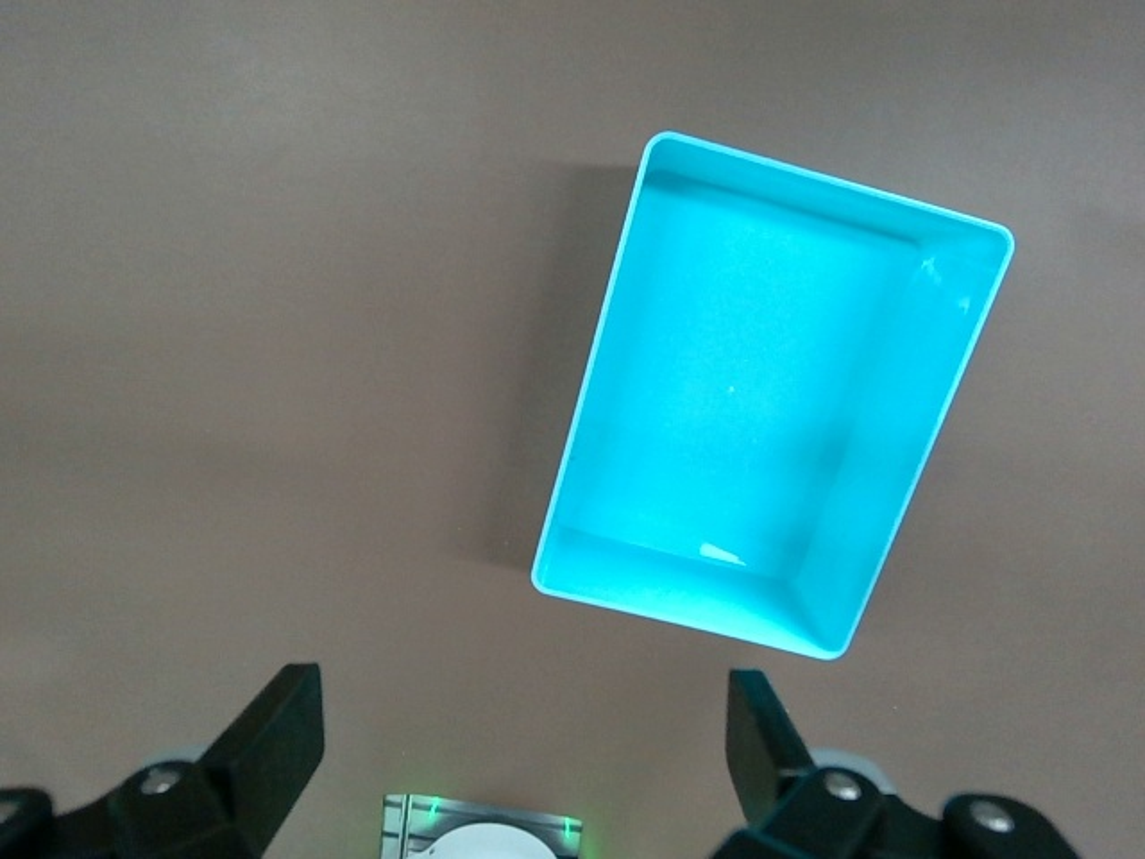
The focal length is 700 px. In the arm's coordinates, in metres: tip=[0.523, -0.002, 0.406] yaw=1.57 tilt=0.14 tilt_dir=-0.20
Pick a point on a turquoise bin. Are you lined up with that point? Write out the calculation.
Turquoise bin: pixel (793, 314)
Going straight down, the gripper lands at: (570, 381)
Offset right in the image ≈ 0.174 m
Offset up in the image ≈ 0.052 m
Image right, in the arm's axes = (cos(yaw), sin(yaw)) = (cos(1.57), sin(1.57)) = (0.001, 1.000)
Image up, in the arm's axes = (-sin(yaw), cos(yaw)) = (-1.000, 0.001)
Move = offset right · image right + offset up · image up = 0.174 · (0.001, 1.000) + 0.052 · (-1.000, 0.001) = (-0.052, 0.174) m
Target = tip + move = (0.523, -0.002) + (-0.052, 0.174) = (0.471, 0.172) m
Length of the move = √((-0.052)² + 0.174²) = 0.182 m
Lined up (within 0.02 m)? 0.182 ≥ 0.02, so no
